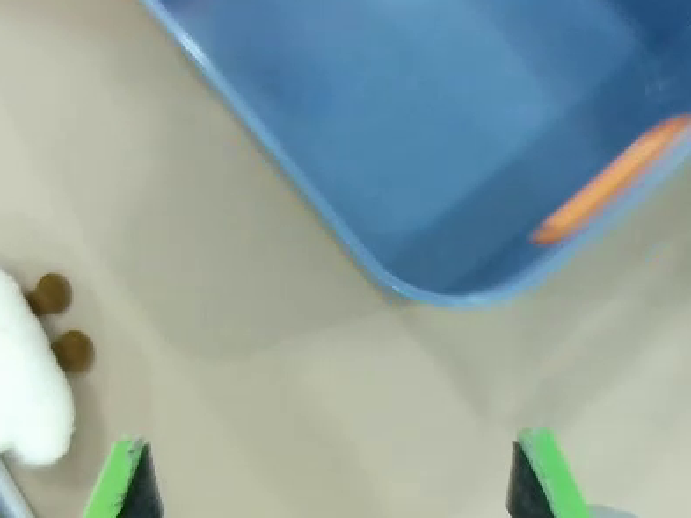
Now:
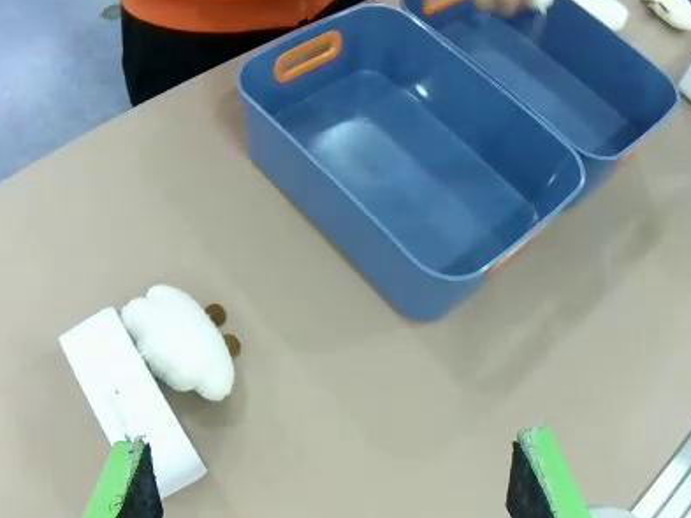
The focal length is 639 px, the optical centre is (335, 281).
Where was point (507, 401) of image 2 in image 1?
[564, 447]
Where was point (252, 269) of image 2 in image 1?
[117, 201]
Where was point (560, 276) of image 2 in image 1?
[686, 200]
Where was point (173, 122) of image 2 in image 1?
out of view
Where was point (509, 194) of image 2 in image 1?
[605, 33]
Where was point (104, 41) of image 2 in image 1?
out of view
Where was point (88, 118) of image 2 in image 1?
out of view
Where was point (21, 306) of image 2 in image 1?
out of view
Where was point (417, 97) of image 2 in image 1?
out of view
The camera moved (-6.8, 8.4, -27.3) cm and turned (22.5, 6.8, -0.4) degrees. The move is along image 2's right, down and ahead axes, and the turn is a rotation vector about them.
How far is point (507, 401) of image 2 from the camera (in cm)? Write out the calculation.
In image 1: (564, 447)
Lens distortion: too large to triangulate
Depth by eye ~ 51.5 cm
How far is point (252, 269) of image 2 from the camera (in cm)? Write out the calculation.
In image 1: (117, 201)
Lens distortion: too large to triangulate
Depth by eye ~ 54.6 cm
